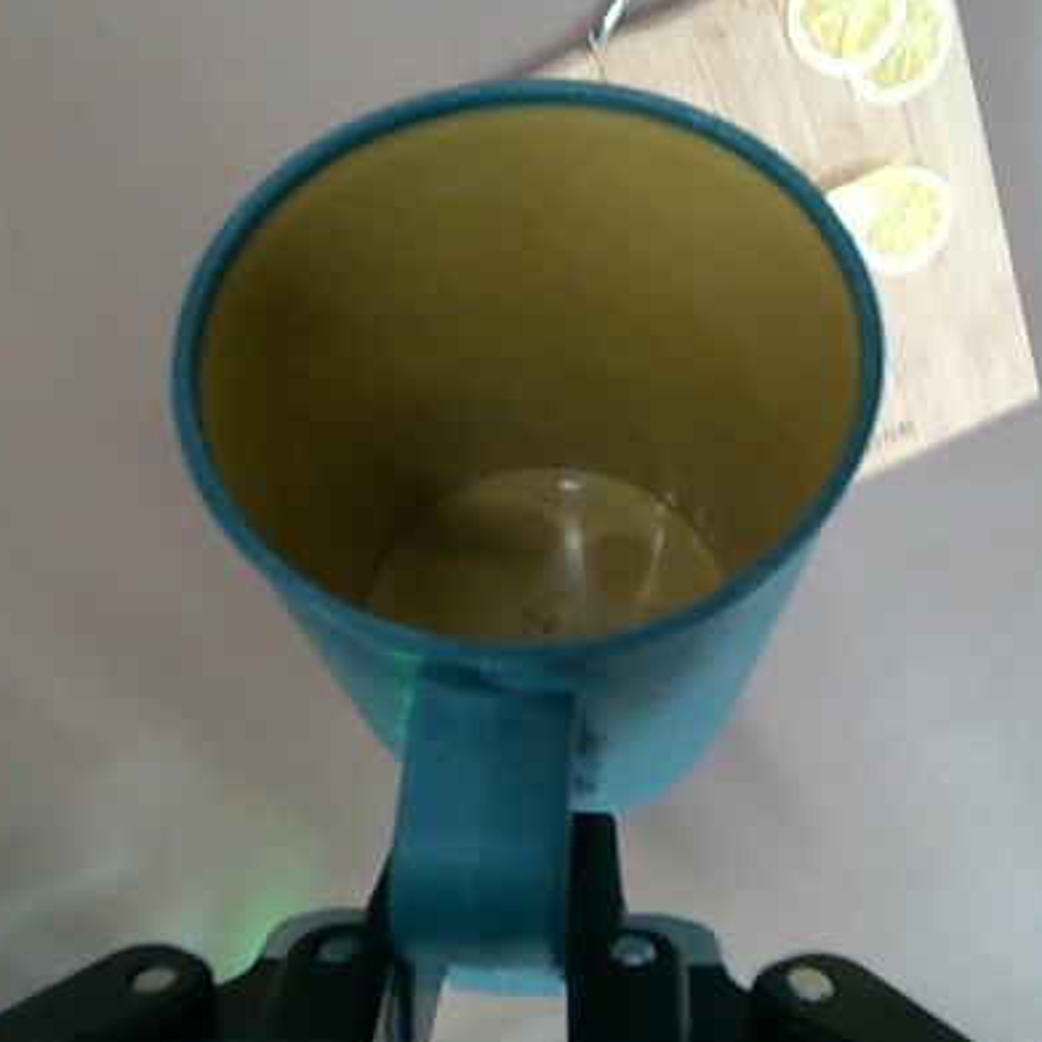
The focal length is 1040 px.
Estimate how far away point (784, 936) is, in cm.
105.8
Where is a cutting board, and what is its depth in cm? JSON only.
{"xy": [958, 358], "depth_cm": 64.5}
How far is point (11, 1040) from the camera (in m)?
0.10
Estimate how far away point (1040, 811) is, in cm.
99.1
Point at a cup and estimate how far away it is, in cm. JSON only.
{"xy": [526, 353], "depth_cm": 17.6}
